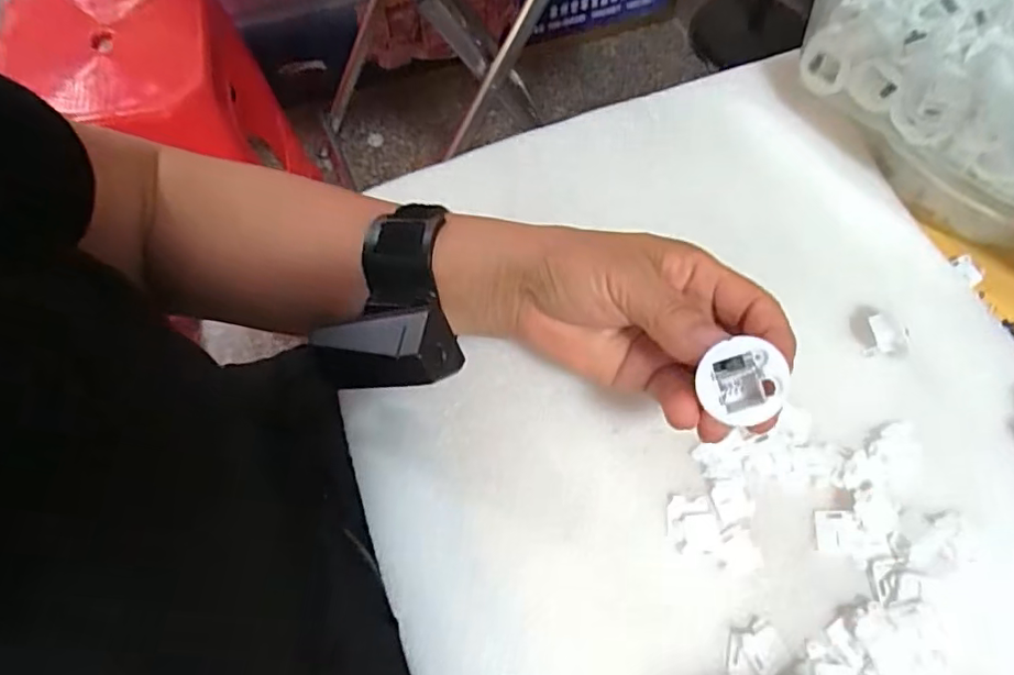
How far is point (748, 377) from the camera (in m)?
0.229
